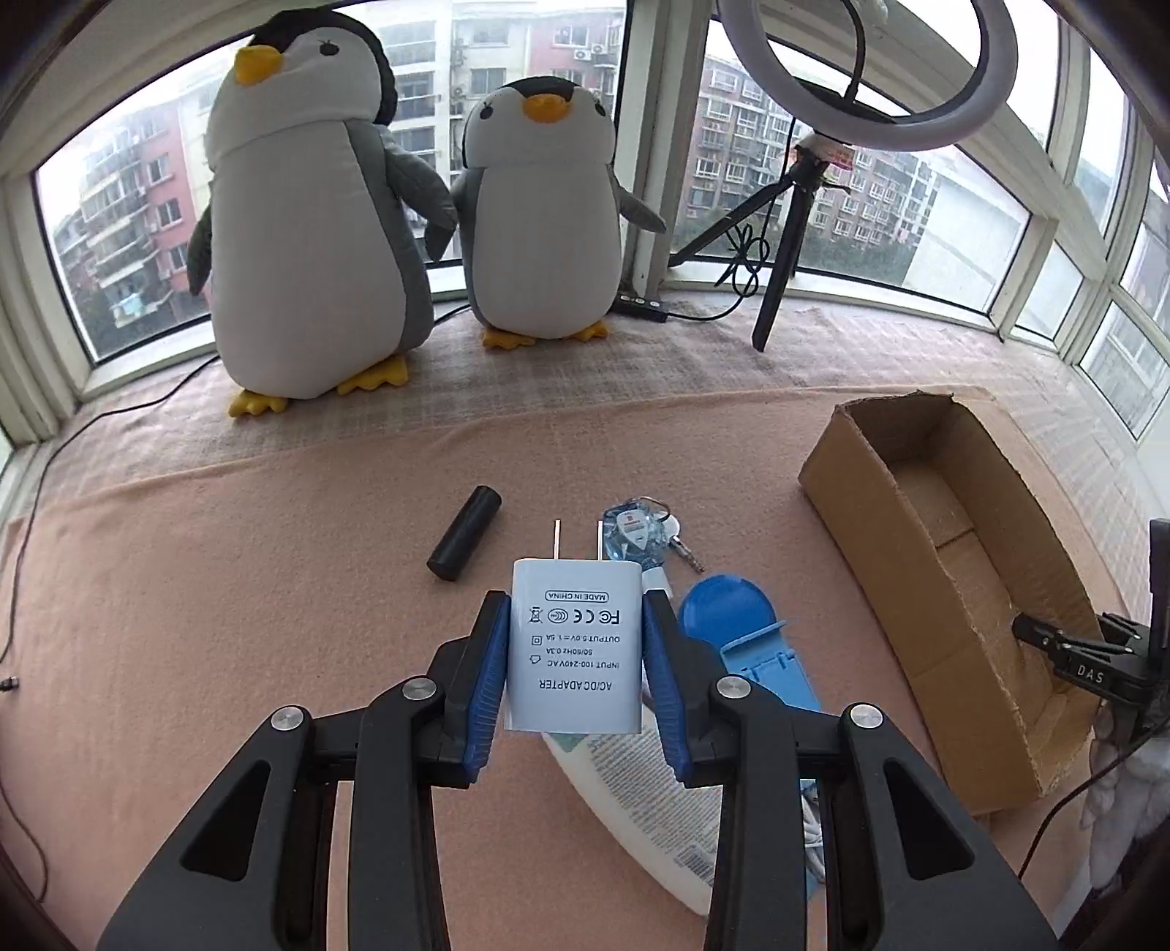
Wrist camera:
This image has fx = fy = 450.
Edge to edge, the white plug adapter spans 31 mm.
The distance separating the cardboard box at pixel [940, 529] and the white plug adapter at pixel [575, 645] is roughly 298 mm.
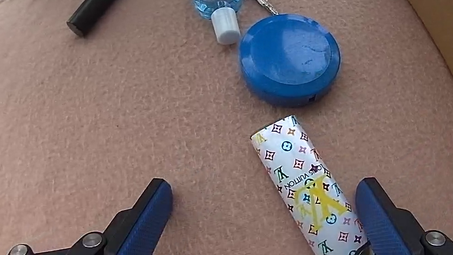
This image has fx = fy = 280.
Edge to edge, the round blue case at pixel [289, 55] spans 48 mm.
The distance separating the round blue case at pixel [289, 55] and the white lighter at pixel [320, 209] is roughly 69 mm.
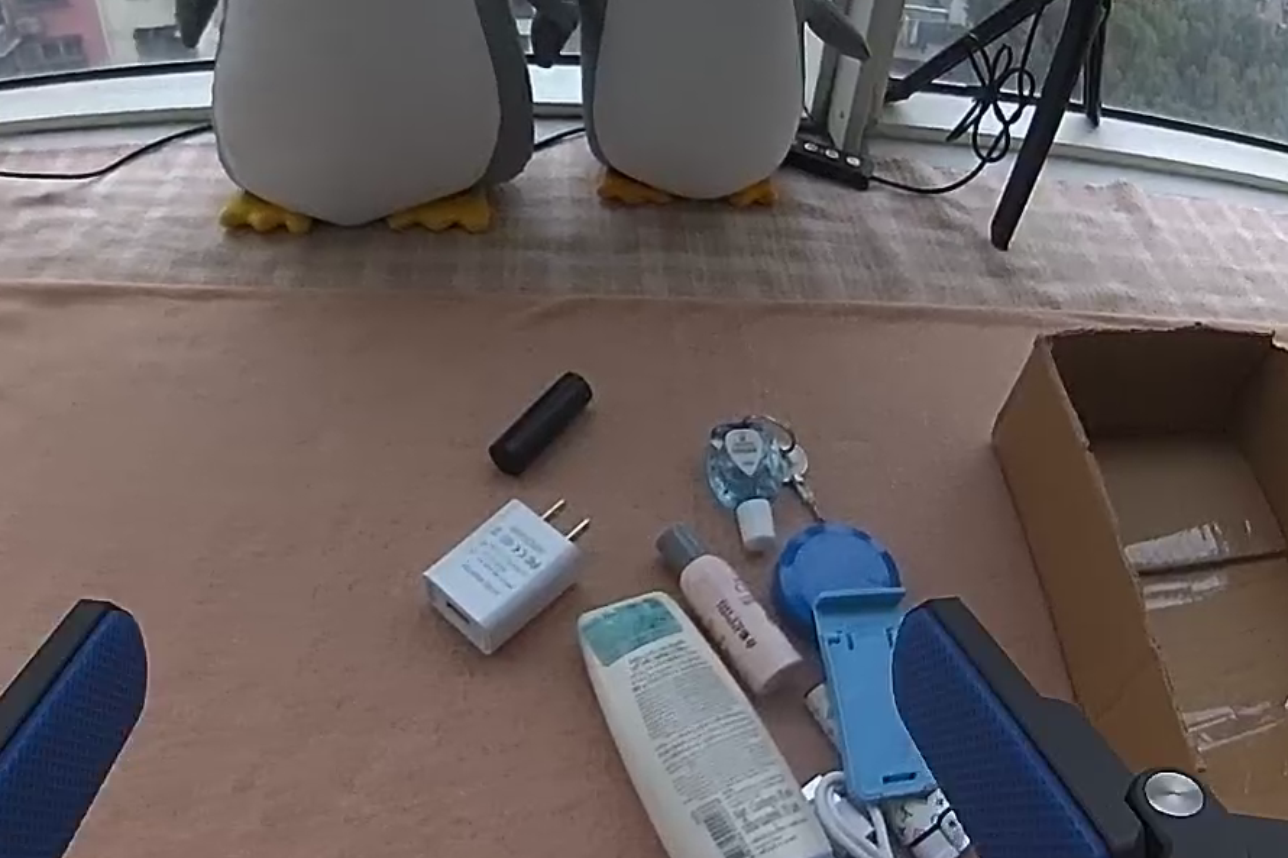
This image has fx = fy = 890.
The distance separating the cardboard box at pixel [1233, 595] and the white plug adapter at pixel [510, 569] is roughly 320 mm.
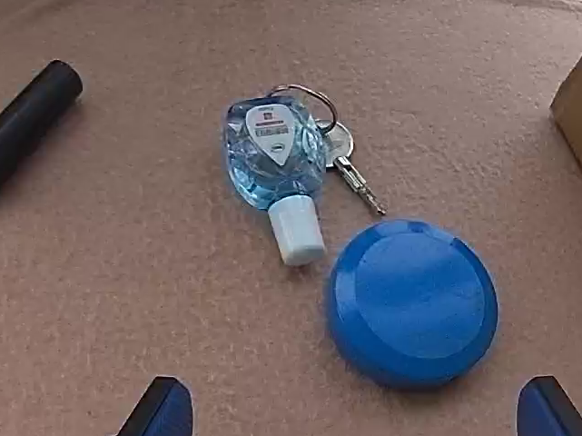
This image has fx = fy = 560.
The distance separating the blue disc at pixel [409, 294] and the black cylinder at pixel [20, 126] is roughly 128 mm.
